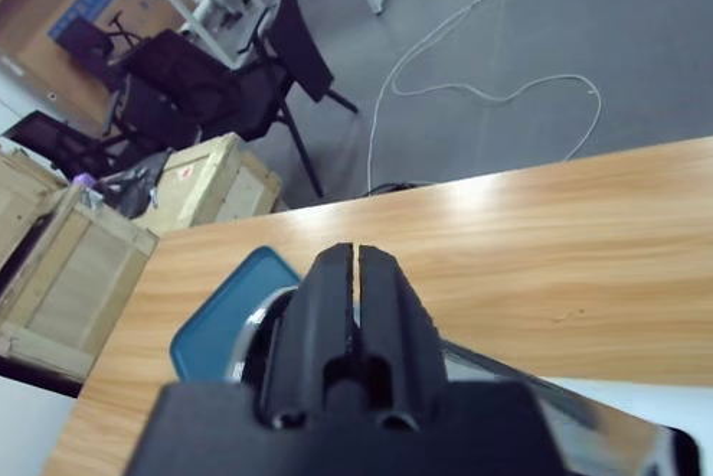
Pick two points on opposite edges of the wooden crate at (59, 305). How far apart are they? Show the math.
Real size ≈ 41.0 cm
Edge pixels: (24, 364), (113, 211)
Size in the image = √((113 - 24)² + (364 - 211)²) = 177 px
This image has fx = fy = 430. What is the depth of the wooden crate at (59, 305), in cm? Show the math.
Distance from the camera = focal length · real size / size in the image = 430 · 41.0 / 177 = 99.6 cm
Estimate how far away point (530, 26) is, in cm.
184.6
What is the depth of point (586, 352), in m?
0.380
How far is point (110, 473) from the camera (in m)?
0.635
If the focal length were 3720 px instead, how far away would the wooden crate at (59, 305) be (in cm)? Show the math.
Distance from the camera = focal length · real size / size in the image = 3720 · 41.0 / 177 = 861.7 cm
